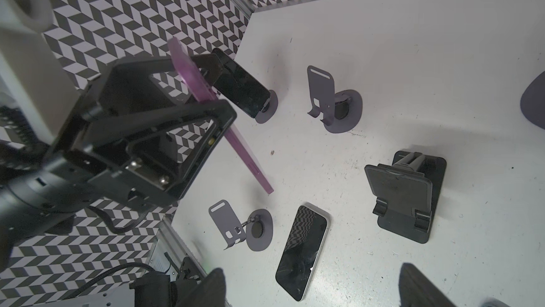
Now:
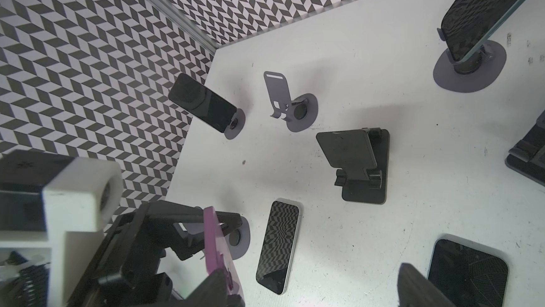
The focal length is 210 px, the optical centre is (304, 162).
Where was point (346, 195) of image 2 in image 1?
[383, 222]
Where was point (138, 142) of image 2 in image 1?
hidden
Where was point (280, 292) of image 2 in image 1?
[298, 298]
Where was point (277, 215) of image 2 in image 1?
[303, 221]
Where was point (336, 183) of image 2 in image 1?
[375, 211]
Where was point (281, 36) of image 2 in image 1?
[328, 10]
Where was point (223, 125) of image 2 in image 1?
[255, 111]
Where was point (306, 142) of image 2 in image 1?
[343, 148]
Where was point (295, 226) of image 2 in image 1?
[321, 237]
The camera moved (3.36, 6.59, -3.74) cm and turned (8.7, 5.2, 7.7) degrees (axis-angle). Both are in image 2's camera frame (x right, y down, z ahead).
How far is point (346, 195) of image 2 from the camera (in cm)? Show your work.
In image 1: (383, 222)
Lens distortion: small
Without the rotation = (383, 222) rotated by (-8.7, -5.2, -7.7) degrees = (375, 245)
Disparity in y = 245 - 195 = 50 px
Pixels from centre = 245 - 162 = 83 px
Depth = (focal length · move down - pixels from centre · move ahead) / disparity = (210 · 6.59 - 83 · (-3.74)) / 50 = (1383.9 - (-310.42)) / 50 = 1694.32 / 50 = 33.9 cm
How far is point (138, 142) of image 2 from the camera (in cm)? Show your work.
In image 1: hidden, so can't triangulate
Depth ≈ 66.3 cm
